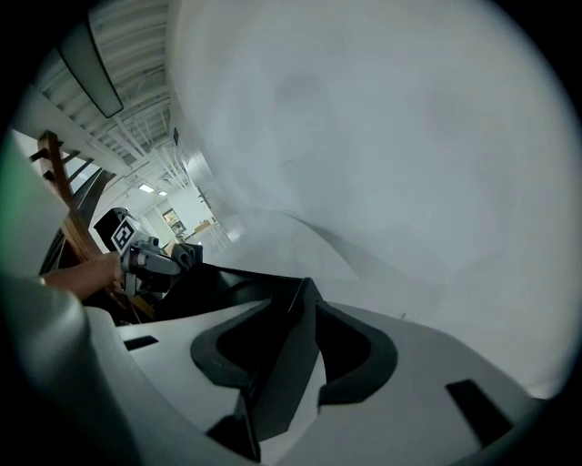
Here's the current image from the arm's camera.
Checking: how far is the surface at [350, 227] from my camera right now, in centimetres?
Roughly 31.8 centimetres.
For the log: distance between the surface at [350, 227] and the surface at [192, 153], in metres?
Roughly 1.592 metres.
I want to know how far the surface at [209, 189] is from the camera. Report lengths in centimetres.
Roughly 135.3 centimetres.
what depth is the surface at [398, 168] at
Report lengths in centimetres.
Roughly 17.3 centimetres.
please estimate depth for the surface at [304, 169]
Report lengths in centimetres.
Roughly 32.6 centimetres.
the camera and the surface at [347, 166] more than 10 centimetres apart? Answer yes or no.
Yes.
